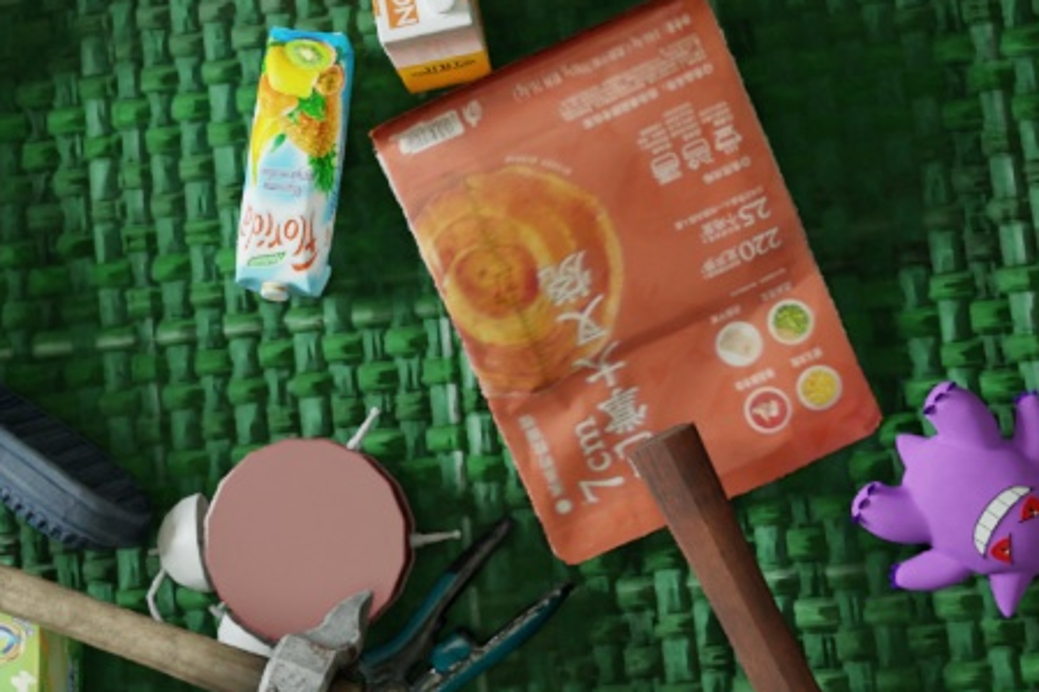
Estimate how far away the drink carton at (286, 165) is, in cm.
100.4
